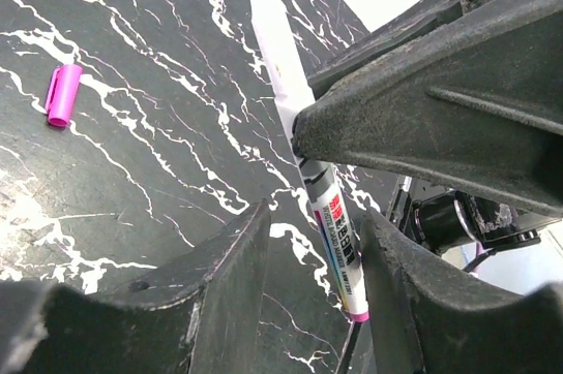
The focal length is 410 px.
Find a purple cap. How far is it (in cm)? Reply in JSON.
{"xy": [63, 87], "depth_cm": 24.9}
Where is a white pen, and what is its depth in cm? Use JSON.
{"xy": [294, 95], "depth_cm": 9.9}
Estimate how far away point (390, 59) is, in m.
0.097
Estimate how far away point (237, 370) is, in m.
0.102
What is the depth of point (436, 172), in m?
0.109
